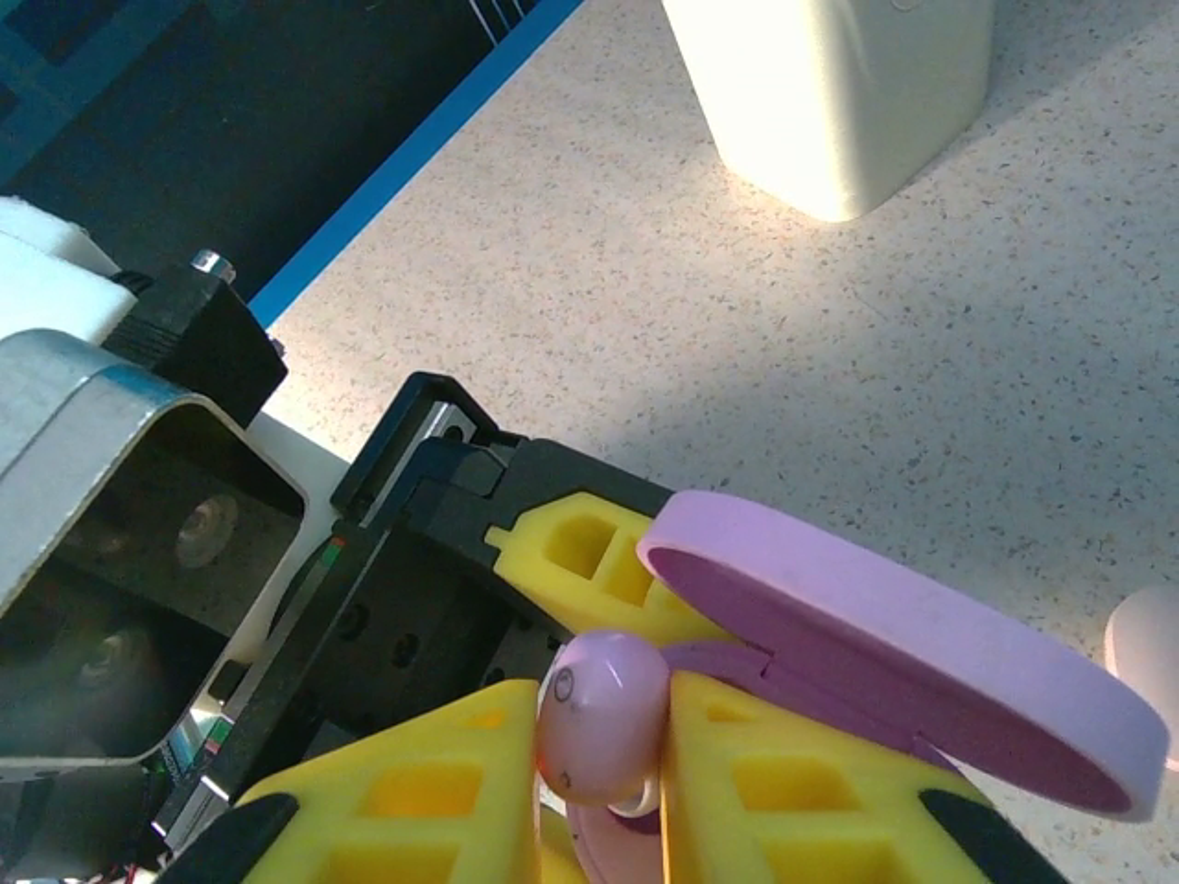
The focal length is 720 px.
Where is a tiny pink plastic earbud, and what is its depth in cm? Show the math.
Location: (608, 695)
Edges: (588, 803), (617, 632)
Apparent size = sqrt((617 - 588)**2 + (803 - 632)**2) = 173 px
Physical size ~ 1.9 cm
Depth = focal length * physical size / apparent size = 720 * 1.9 / 173 = 7.9 cm
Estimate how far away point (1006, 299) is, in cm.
33.7
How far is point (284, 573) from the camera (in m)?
0.130
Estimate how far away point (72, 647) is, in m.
0.075
